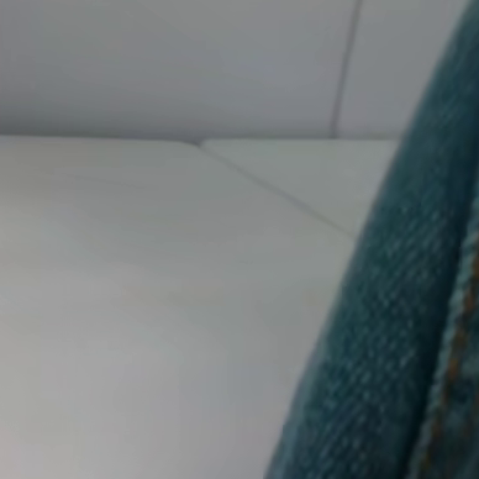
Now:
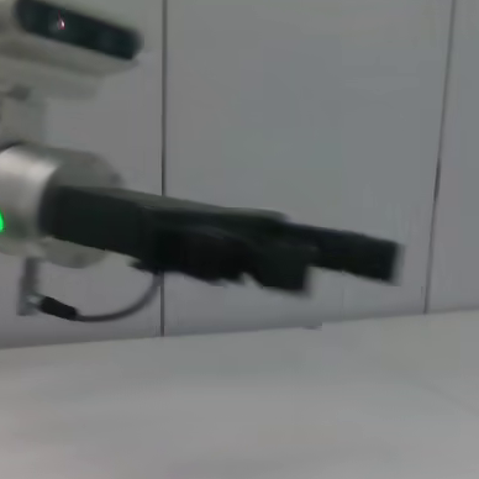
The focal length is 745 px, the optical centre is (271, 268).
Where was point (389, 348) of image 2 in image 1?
[283, 180]
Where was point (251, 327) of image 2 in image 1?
[101, 136]
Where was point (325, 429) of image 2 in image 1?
[200, 287]
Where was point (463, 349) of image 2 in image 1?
[372, 190]
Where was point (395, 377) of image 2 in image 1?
[293, 218]
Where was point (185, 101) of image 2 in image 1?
out of view
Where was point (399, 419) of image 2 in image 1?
[302, 278]
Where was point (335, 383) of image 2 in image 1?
[214, 221]
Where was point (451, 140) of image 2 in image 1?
out of view
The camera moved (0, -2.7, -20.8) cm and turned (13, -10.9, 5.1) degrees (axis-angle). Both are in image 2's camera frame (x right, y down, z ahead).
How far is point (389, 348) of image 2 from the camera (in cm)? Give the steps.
Match in image 1: (283, 180)
Lens distortion: small
Corrected for the turn = (283, 180) rotated by (-13, 10.9, -5.1) degrees = (427, 343)
Disparity in x = 427 - 389 = 38 px
Pixels from centre = 427 - 271 = 156 px
Depth = (focal length * move right - pixels from centre * move ahead) / disparity = (745 * 0 - 156 * (-20.8)) / 38 = (0 - (-3244.8)) / 38 = 3244.8 / 38 = 85.4 cm
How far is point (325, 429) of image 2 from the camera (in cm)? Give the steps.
Match in image 1: (200, 287)
Lens distortion: small
Corrected for the turn = (200, 287) rotated by (-13, 10.9, -5.1) degrees = (352, 461)
Disparity in y = 461 - 429 = 32 px
Pixels from centre = 461 - 268 = 193 px
Depth = (focal length * move down - pixels from centre * move ahead) / disparity = (745 * (-2.7) - 193 * (-20.8)) / 32 = (-2011.5 - (-4014.4)) / 32 = 2002.9 / 32 = 62.6 cm
